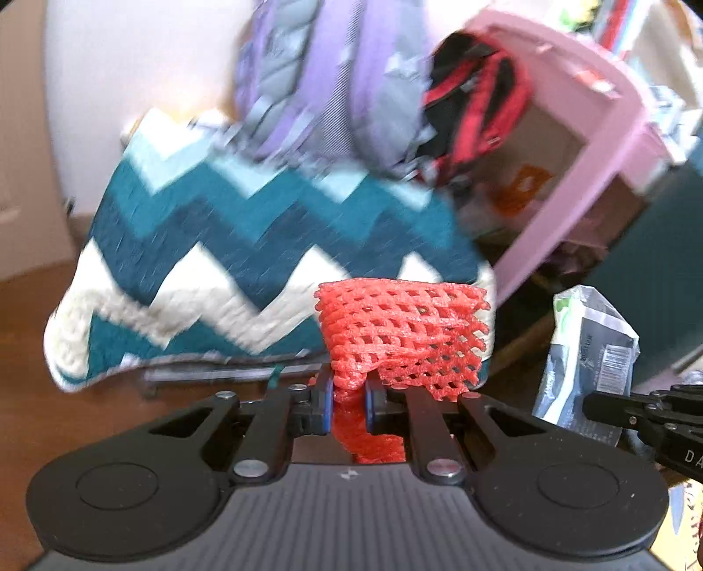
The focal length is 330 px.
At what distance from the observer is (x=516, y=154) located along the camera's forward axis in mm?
825

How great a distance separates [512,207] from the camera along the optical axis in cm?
94.9

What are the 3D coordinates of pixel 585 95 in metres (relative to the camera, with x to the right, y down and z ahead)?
(0.395, -0.330, 0.365)

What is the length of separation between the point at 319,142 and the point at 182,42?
38.7cm

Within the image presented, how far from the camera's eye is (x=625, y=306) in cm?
33.7

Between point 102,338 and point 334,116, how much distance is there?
0.496 m

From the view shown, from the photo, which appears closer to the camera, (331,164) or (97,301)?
(97,301)

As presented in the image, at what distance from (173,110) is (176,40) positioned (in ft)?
0.537

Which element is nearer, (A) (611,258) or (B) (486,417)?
(B) (486,417)

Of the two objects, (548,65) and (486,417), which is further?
(548,65)

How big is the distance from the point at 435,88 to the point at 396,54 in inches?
5.98

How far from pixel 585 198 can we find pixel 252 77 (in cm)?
57.8

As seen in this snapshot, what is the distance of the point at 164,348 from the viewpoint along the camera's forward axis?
41.9cm

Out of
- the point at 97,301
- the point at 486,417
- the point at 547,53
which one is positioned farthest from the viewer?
the point at 547,53

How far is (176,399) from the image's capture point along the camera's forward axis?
58.7 centimetres

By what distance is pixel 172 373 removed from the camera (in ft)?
1.698

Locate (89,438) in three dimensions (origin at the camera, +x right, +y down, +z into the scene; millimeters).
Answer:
(-524, 293, 461)

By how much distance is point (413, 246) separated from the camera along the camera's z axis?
486mm

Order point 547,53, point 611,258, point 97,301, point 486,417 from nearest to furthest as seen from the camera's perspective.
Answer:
point 486,417 → point 97,301 → point 611,258 → point 547,53

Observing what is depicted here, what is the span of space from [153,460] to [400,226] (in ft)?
1.603

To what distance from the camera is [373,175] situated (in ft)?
1.907

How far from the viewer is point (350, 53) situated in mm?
446

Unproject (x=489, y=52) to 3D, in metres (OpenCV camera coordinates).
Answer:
(0.275, -0.471, 0.471)
